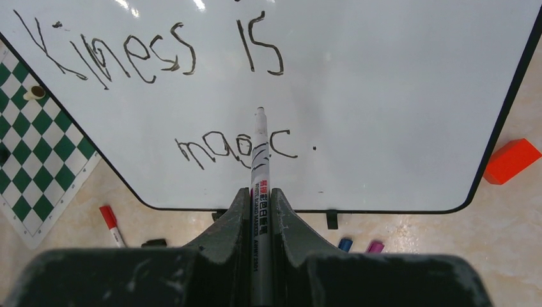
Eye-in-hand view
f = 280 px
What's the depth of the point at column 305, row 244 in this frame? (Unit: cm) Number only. 7.7
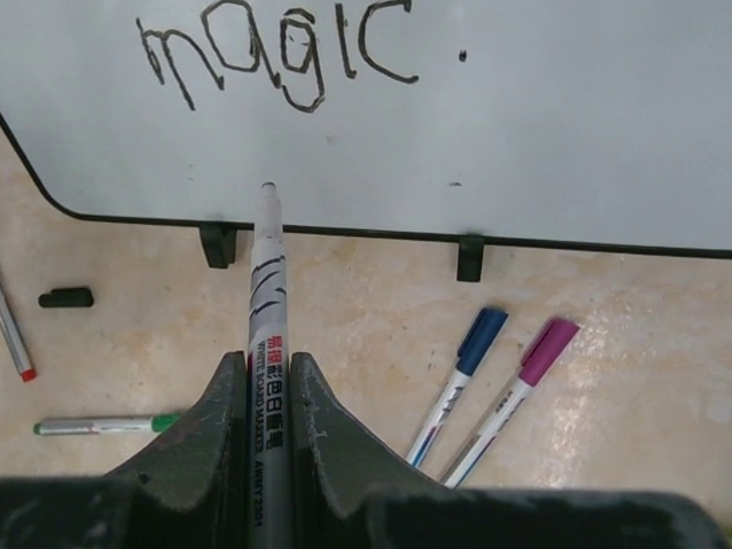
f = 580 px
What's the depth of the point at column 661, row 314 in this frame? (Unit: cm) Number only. 33.6
